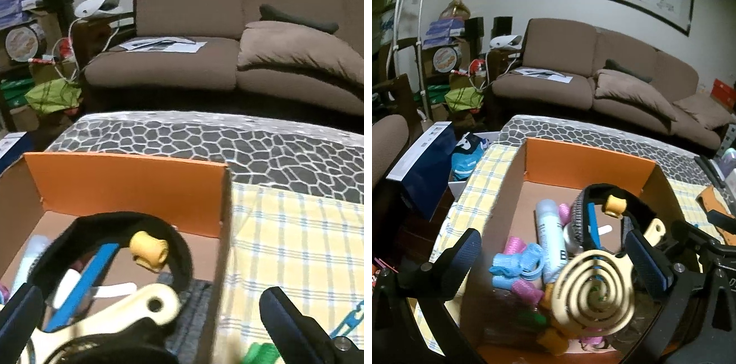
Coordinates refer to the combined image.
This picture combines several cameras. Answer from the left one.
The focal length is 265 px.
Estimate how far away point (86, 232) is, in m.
0.249
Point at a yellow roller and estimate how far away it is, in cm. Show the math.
Pixel: (149, 255)
Opposite edges: (129, 243), (167, 259)
Apparent size = √((167 − 129)² + (259 − 243)²) = 41 px
True size ≈ 3.9 cm
Depth = focal length × true size / apparent size = 265 × 3.9 / 41 = 25.2 cm
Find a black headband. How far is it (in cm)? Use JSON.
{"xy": [114, 225], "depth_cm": 26.1}
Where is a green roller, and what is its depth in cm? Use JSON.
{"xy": [258, 360], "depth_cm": 17.3}
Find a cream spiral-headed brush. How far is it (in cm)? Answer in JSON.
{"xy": [89, 323], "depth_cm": 15.5}
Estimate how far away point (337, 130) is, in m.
0.415
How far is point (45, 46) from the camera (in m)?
1.252
